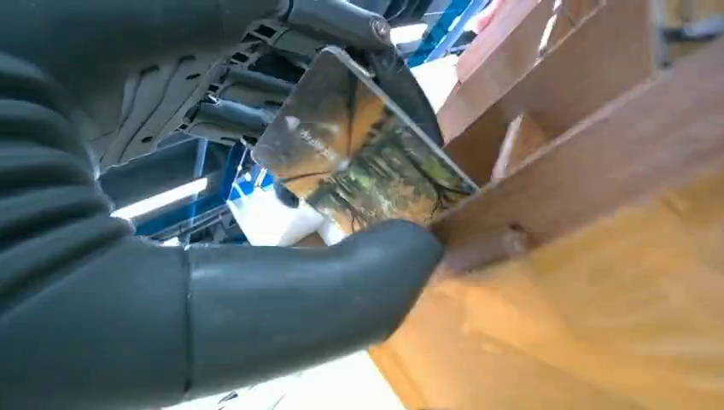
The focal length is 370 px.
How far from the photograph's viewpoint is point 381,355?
0.462 ft

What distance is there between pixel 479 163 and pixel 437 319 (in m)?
0.05

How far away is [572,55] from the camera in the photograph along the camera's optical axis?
0.08 meters

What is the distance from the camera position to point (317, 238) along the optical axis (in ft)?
3.33

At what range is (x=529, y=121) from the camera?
91 mm

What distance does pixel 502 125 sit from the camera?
98 mm

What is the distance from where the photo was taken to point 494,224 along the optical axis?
0.08 m

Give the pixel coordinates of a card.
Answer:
(359, 157)

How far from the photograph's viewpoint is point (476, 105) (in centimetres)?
17.2

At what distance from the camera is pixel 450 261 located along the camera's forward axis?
93 millimetres

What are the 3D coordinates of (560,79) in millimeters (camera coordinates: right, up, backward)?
(43, 30, -84)

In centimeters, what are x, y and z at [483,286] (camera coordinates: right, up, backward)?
(2.8, -1.8, -9.1)
